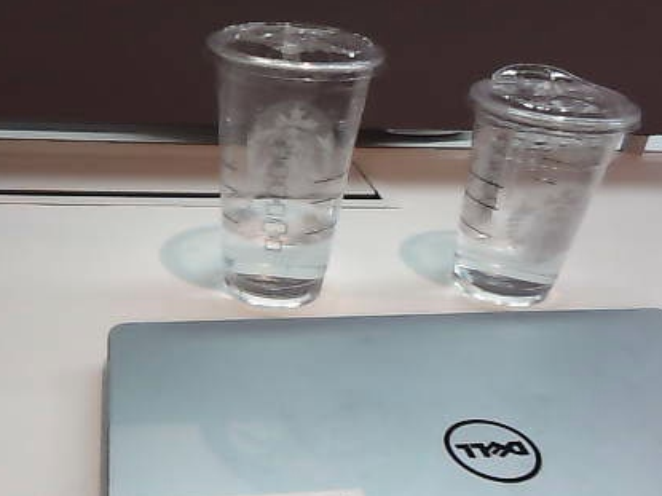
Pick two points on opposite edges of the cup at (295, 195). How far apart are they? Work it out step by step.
Actual size ≈ 15.9 cm
Edges: (295, 24), (295, 305)
Size in the image = 305 - 24 = 281 px
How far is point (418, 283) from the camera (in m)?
0.49
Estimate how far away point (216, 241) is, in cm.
52.5
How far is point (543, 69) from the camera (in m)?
0.45
